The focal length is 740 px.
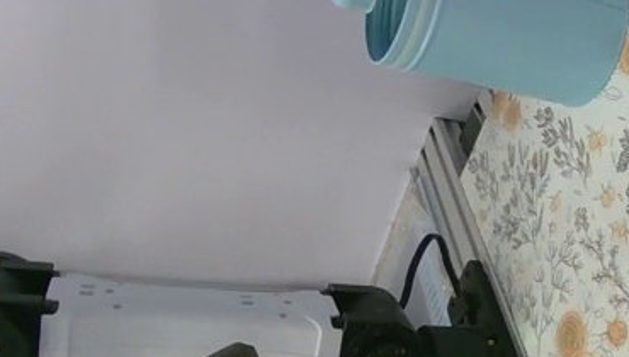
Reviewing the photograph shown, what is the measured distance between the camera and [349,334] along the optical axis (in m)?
0.539

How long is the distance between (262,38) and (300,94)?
0.236ft

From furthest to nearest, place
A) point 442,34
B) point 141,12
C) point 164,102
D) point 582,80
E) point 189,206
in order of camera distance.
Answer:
1. point 189,206
2. point 164,102
3. point 141,12
4. point 582,80
5. point 442,34

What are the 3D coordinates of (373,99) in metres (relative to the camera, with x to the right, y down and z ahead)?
(0.064, -0.083, 0.802)

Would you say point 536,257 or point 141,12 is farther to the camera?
point 141,12

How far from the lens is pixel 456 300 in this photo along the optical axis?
66.9 cm

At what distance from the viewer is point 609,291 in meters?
0.459

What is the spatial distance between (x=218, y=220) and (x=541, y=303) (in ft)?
1.471

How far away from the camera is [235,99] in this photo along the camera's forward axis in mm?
792

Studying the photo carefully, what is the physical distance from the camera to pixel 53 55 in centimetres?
75.0

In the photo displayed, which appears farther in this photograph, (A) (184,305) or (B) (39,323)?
(A) (184,305)

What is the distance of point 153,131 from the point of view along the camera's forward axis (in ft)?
2.655

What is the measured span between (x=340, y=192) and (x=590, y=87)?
419 millimetres

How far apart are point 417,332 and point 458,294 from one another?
0.308 ft

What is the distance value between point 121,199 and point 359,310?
1.282 ft

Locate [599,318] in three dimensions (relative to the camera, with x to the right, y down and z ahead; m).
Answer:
(0.191, 0.093, 0.466)

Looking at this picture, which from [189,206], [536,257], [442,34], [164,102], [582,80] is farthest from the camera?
[189,206]

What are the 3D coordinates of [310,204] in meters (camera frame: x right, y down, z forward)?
(-0.002, 0.032, 0.887)

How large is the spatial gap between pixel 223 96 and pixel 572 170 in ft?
1.275

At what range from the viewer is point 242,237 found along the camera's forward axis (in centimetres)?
90.9

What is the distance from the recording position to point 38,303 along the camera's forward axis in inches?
19.37

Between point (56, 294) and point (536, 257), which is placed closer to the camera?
point (56, 294)

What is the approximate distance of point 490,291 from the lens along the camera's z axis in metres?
0.625
